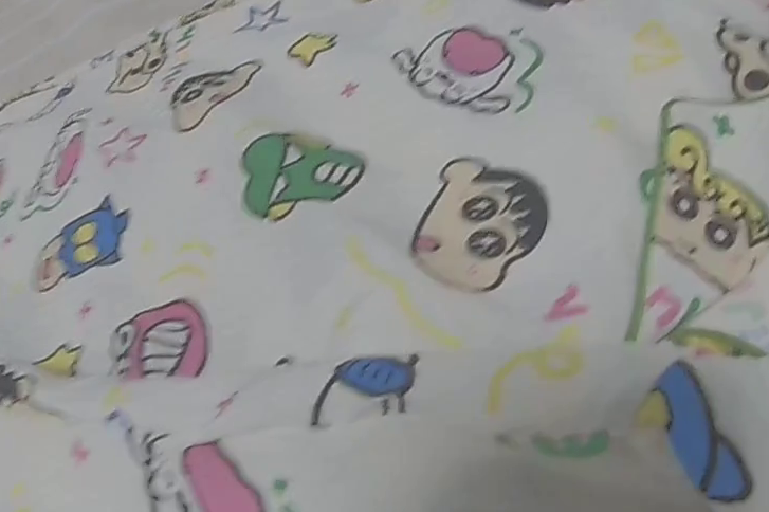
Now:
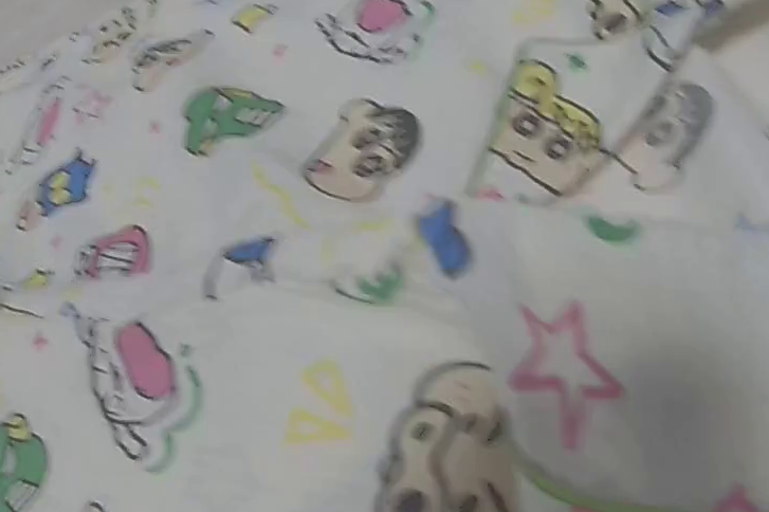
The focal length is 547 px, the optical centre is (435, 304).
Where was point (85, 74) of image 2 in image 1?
[110, 107]
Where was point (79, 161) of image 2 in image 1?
[108, 211]
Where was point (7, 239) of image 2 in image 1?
[24, 302]
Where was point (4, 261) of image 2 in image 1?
[21, 330]
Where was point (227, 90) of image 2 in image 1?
[294, 138]
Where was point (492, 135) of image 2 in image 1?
[648, 219]
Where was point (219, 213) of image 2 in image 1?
[303, 298]
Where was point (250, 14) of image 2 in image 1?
[308, 44]
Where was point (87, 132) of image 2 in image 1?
[116, 177]
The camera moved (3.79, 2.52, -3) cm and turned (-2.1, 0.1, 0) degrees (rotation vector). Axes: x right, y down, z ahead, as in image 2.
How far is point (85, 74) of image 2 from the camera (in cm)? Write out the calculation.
In image 1: (110, 107)
Lens distortion: too large to triangulate
Depth by eye ≈ 27.7 cm
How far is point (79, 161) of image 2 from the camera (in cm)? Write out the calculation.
In image 1: (108, 211)
Lens distortion: too large to triangulate
Depth by eye ≈ 24.4 cm
